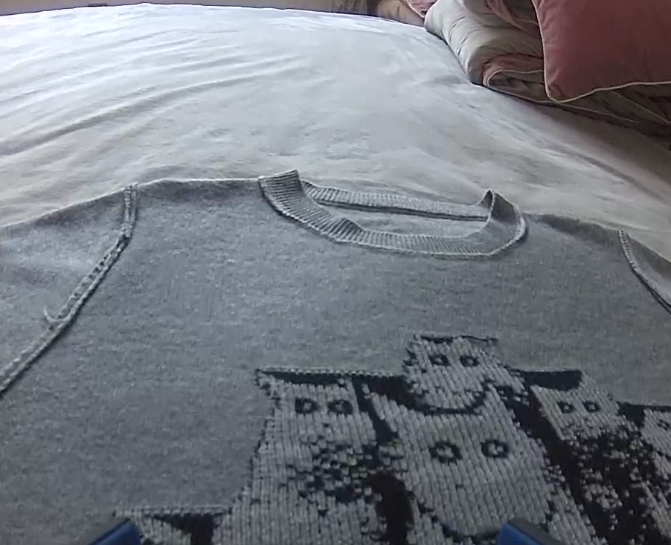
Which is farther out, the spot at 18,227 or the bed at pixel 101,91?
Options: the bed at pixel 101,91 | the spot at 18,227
the bed at pixel 101,91

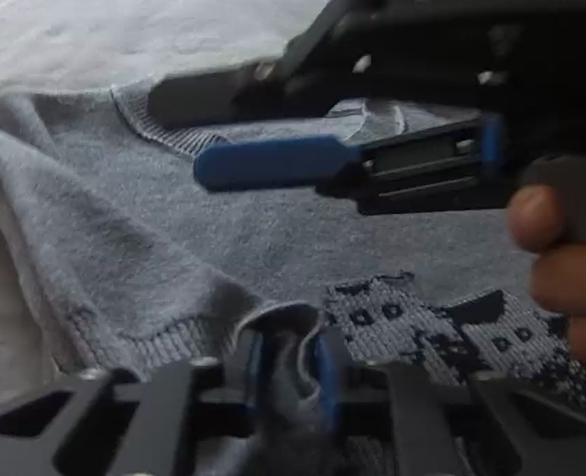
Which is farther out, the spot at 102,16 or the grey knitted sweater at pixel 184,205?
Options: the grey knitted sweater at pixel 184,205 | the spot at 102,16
the spot at 102,16

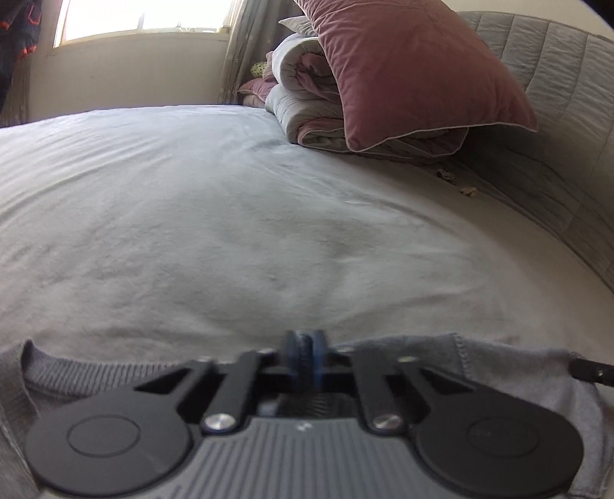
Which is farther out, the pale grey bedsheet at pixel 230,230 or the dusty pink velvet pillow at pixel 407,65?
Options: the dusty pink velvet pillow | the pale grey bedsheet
the dusty pink velvet pillow

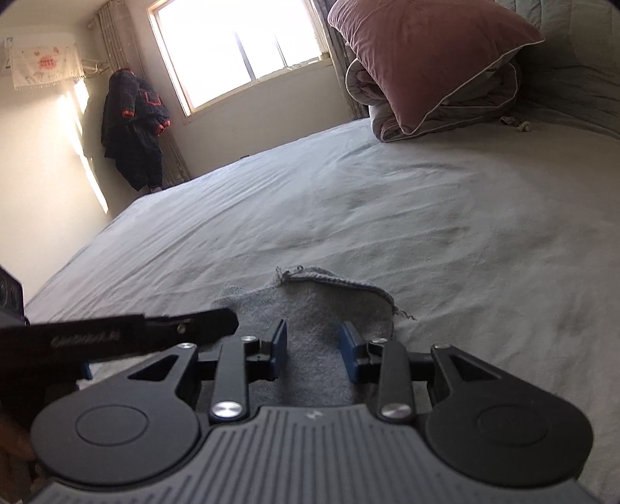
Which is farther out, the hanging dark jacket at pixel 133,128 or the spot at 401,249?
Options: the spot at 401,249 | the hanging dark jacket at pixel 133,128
the hanging dark jacket at pixel 133,128

